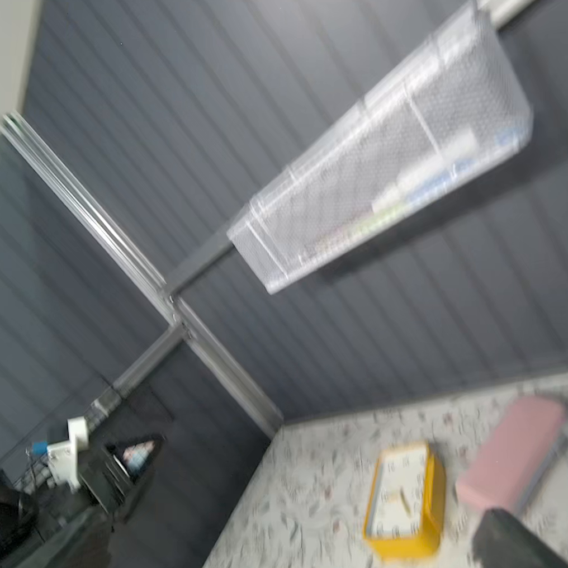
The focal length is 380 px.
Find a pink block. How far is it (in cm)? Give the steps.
Pixel: (503, 474)
Edges: (480, 510), (547, 398)
Apparent span = √((547 - 480)² + (510 - 398)²) = 131 px
True span ≈ 16.2 cm
Distance from the camera = focal length · true span / apparent span = 380 · 16.2 / 131 = 47.0 cm
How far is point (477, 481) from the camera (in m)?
0.472
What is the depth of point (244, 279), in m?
0.785
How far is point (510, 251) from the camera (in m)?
0.522
